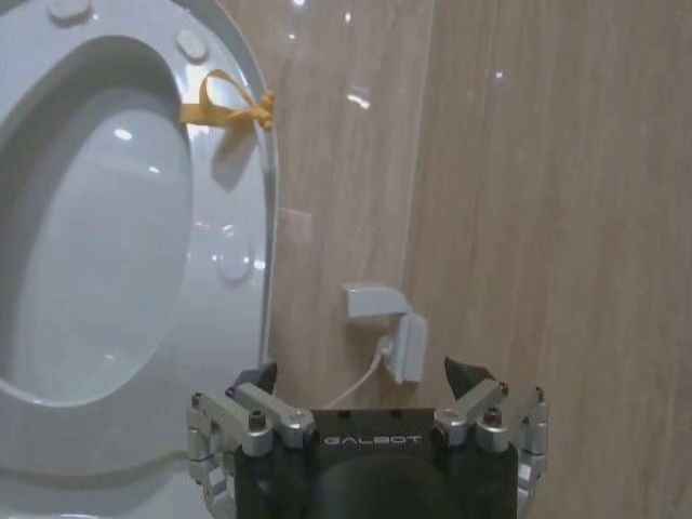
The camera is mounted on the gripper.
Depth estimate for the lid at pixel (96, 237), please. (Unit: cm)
40.9 cm.
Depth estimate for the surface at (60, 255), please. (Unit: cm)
39.8 cm.
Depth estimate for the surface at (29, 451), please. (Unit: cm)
33.7 cm.
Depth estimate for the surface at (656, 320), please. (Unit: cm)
28.3 cm.
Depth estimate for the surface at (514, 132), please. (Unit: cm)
49.1 cm.
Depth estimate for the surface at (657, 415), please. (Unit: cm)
27.3 cm.
